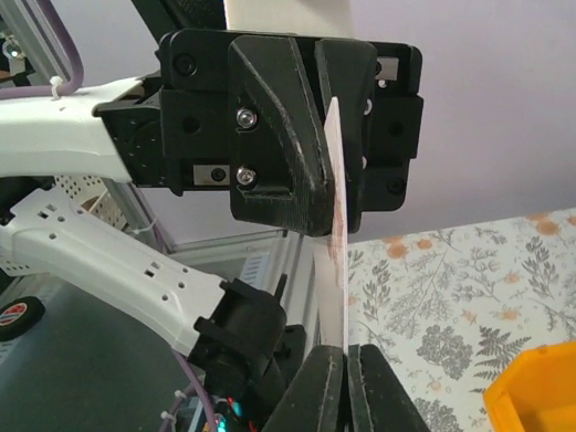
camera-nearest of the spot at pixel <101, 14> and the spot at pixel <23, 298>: spot at pixel <101, 14>
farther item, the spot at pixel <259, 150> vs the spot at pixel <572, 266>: spot at pixel <572, 266>
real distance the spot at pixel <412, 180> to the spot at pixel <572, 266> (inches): 9.6
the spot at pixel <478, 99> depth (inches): 23.3
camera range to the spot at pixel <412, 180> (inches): 26.9
